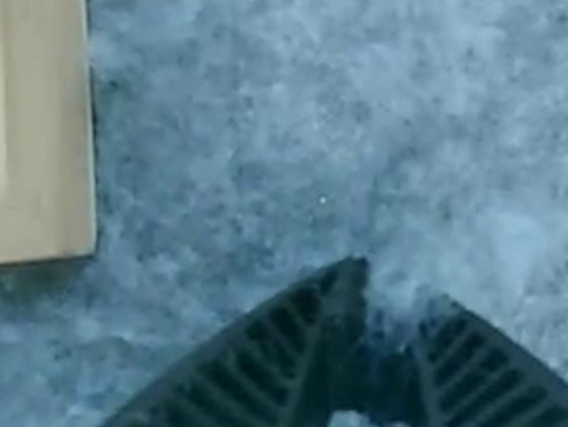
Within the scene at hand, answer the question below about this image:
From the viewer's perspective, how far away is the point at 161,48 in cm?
15.0

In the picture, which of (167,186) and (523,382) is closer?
(523,382)

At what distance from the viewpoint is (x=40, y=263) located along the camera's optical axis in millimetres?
156

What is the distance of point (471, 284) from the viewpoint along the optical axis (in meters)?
0.13

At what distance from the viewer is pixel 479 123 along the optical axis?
0.13 meters

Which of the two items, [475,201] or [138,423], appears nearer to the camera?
[138,423]

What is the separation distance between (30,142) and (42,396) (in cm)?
3.9

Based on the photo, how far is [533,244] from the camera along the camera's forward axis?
13.1 cm

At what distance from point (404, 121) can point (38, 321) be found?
6.5 centimetres

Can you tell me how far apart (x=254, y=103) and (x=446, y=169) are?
0.03 meters

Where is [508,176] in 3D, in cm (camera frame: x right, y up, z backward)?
(3.2, 0.5, -13.2)

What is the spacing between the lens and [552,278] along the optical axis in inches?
5.14

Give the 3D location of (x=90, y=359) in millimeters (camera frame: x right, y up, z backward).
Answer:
(-29, -22, -153)

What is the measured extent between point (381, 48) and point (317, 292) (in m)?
0.04

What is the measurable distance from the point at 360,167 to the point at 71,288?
0.05m

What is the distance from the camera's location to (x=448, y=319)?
5.02 inches

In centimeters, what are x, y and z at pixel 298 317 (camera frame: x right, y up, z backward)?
(0.2, -1.3, -11.7)

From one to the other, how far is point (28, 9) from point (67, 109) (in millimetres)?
16

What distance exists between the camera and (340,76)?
0.14 meters

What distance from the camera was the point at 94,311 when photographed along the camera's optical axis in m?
0.15
